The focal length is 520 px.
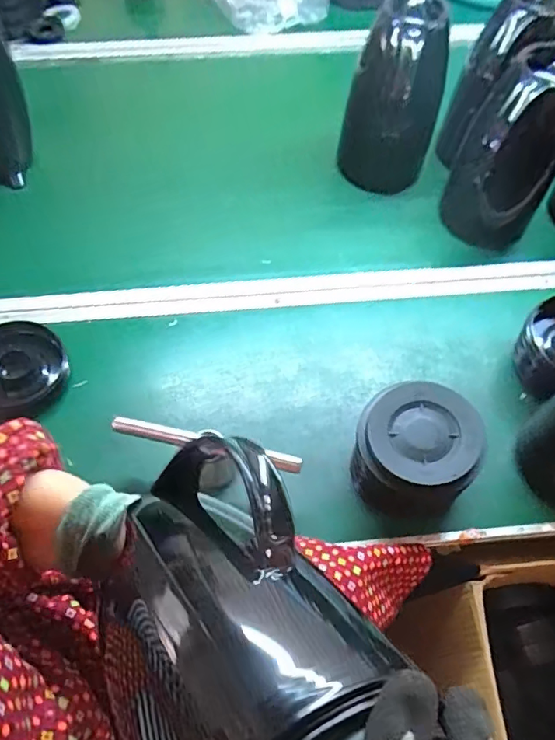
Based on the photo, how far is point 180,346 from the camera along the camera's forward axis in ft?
2.250

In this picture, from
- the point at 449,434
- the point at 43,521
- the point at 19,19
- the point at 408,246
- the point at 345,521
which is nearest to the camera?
the point at 43,521

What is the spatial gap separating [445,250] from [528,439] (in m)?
0.315

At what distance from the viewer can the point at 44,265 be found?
2.898 ft

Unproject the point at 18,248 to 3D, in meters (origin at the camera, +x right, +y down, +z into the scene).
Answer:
(-0.409, -0.178, 0.865)

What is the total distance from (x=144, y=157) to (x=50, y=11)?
0.350 metres

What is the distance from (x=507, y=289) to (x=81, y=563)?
666 mm

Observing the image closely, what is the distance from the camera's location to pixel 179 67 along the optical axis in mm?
1061

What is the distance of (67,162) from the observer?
89.5 cm

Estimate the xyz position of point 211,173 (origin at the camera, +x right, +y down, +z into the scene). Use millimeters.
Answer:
(-107, -295, 908)

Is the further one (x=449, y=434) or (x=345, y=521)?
(x=345, y=521)

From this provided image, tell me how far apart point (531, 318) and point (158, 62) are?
791 millimetres

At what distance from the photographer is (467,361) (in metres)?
0.692

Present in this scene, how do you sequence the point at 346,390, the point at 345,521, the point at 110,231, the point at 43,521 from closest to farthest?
1. the point at 43,521
2. the point at 345,521
3. the point at 346,390
4. the point at 110,231

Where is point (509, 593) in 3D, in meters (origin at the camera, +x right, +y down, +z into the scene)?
(0.323, 0.314, 0.683)

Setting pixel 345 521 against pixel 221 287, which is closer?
pixel 345 521

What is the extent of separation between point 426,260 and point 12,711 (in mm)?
742

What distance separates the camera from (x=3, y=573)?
0.310m

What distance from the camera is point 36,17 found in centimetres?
101.5

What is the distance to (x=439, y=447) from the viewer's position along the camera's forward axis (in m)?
0.507

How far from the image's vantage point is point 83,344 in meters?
0.672

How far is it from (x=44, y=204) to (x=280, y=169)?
0.373 metres
